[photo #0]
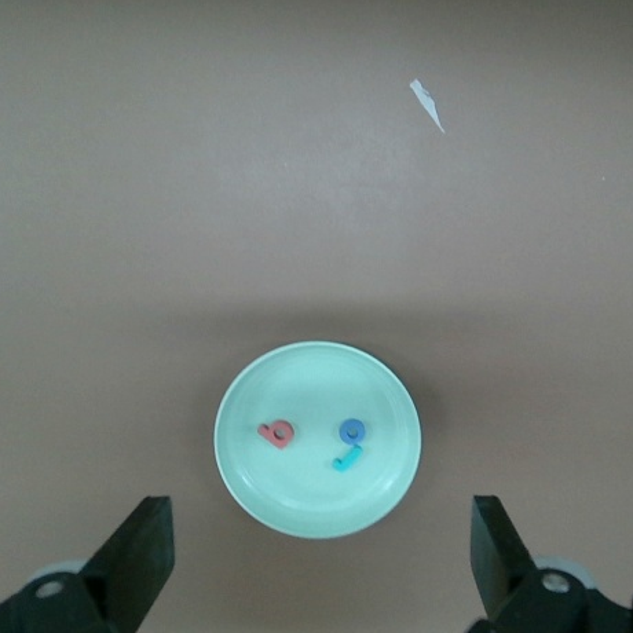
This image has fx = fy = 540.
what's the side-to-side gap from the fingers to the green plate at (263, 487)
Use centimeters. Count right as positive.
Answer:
-8.3
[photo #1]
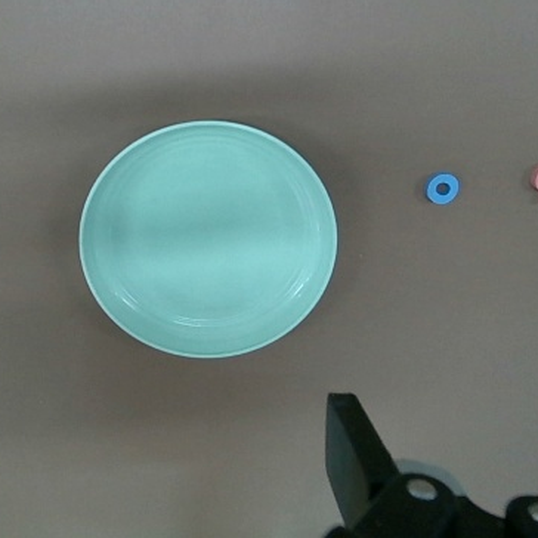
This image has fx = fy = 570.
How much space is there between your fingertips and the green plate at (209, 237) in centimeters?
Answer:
29.8
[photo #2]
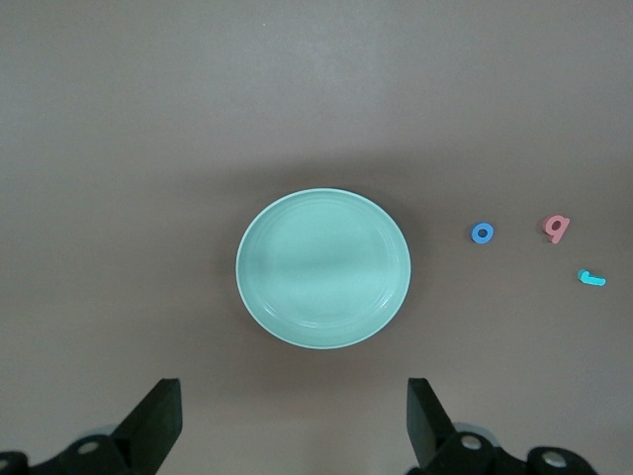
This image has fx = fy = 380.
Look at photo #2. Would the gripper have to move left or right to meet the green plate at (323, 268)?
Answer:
right
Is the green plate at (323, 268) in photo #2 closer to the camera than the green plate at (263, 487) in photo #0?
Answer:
Yes
